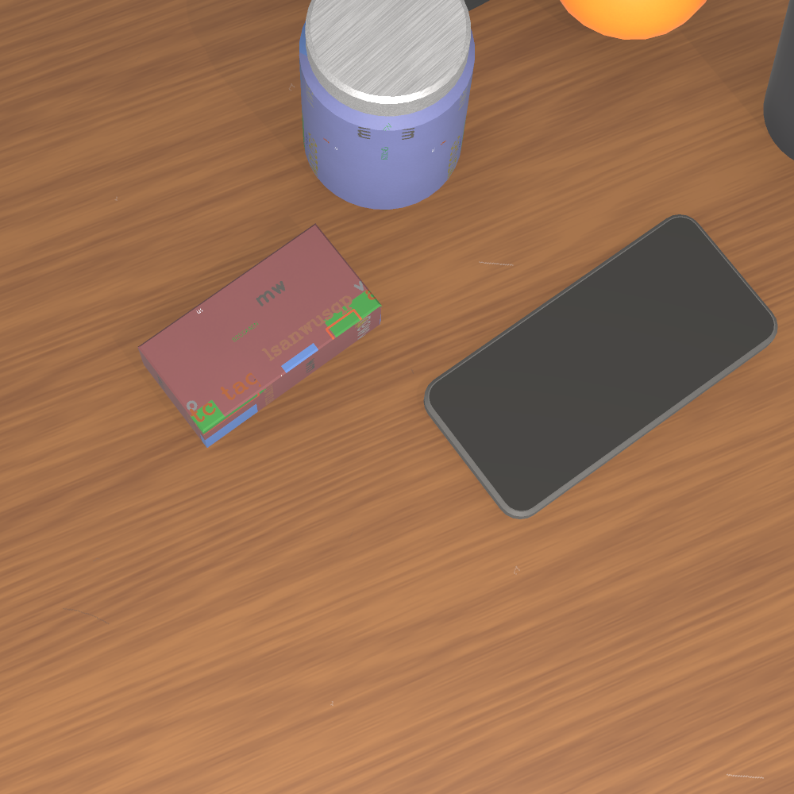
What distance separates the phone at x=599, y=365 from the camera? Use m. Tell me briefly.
Depth: 0.764 metres.
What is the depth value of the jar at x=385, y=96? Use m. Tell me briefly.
0.690 metres from the camera.
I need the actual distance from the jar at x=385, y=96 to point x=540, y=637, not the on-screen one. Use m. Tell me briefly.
0.229 metres
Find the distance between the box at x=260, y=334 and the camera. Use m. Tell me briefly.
About 0.745 metres from the camera.
